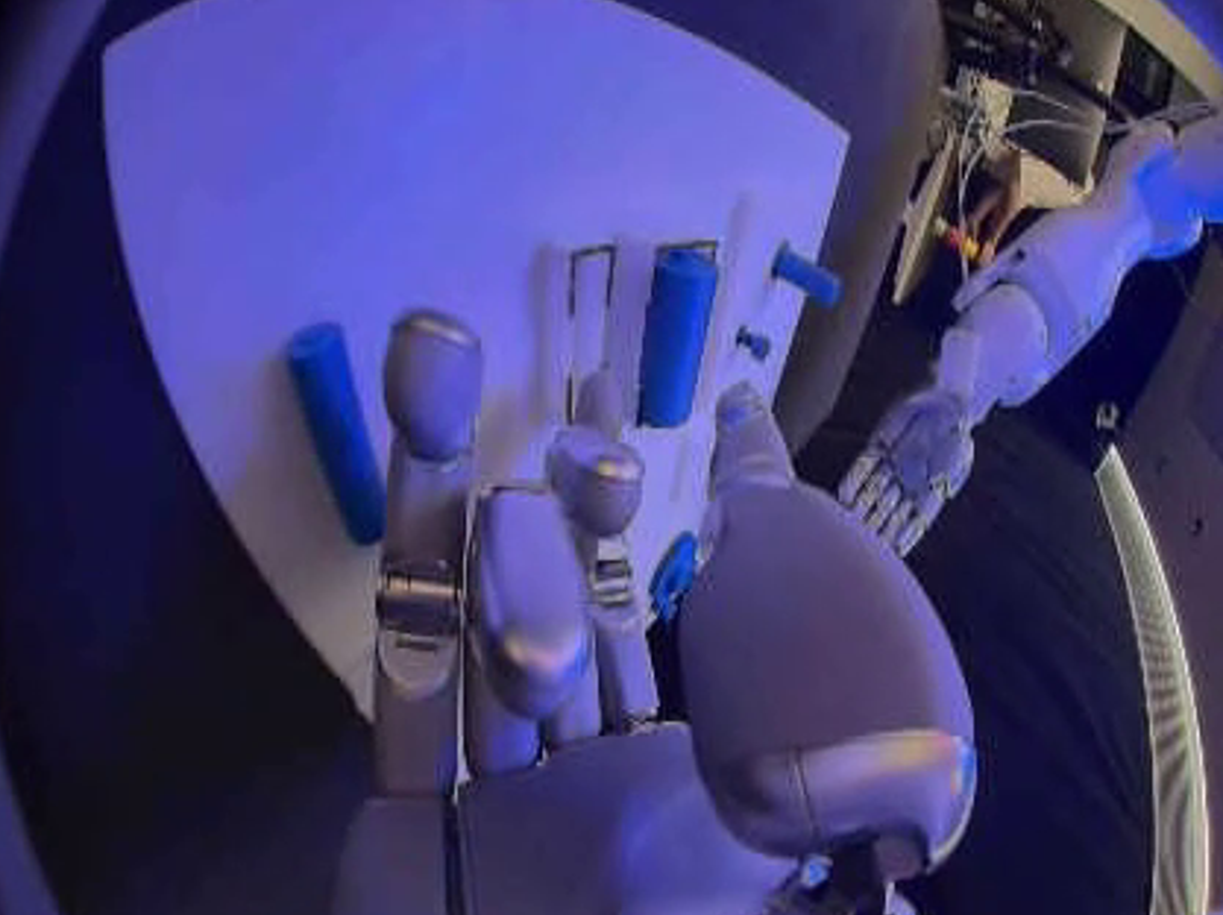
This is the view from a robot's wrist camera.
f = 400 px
[request] the short blue cylinder at (681, 297), width
[cm] Reply in plain English.
[reply] About 2.7 cm, judging by the image.
[request] How far is it from the white task board at (359, 148) over to the short blue cylinder at (681, 297) (cm)? Reply in plain English.
[reply] About 11.3 cm apart.
[request] How do the short blue cylinder at (681, 297) and the white task board at (359, 148) compare, which is closer to the camera? Reply in plain English.
[reply] the white task board
